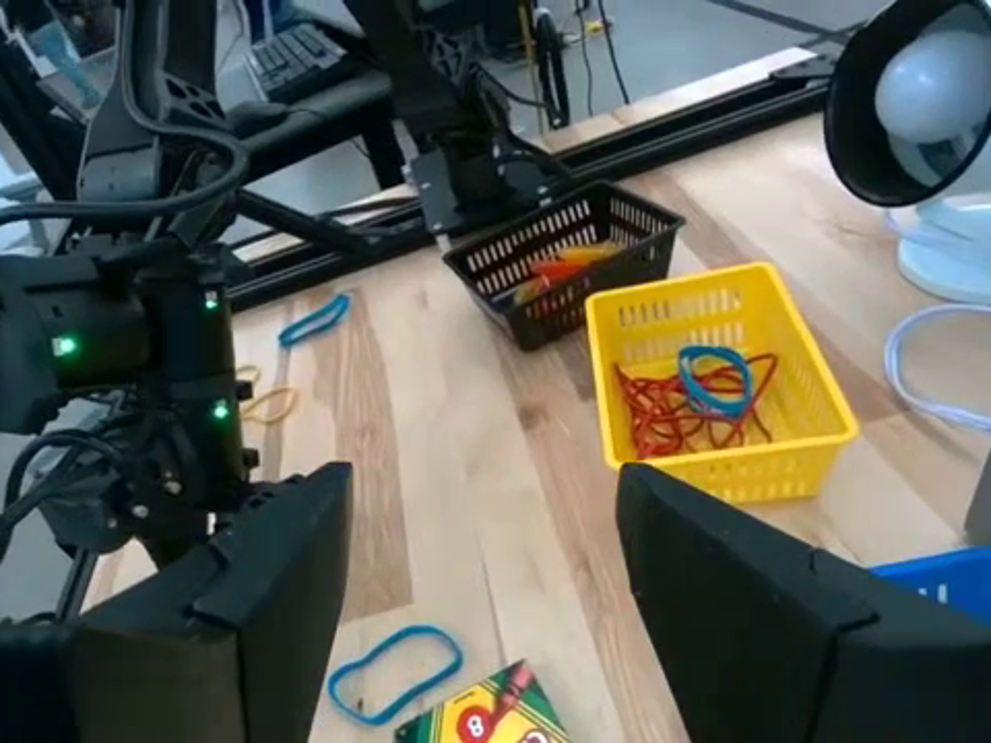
<question>is the blue basket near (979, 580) more right than the gripper fingers
Answer in JSON.</question>
<answer>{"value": true}</answer>
<question>How much approach distance remains between the fingertips and the blue basket? Measure in millimeters. No need to be exact. Answer in JSON.</question>
<answer>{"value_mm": 110}</answer>
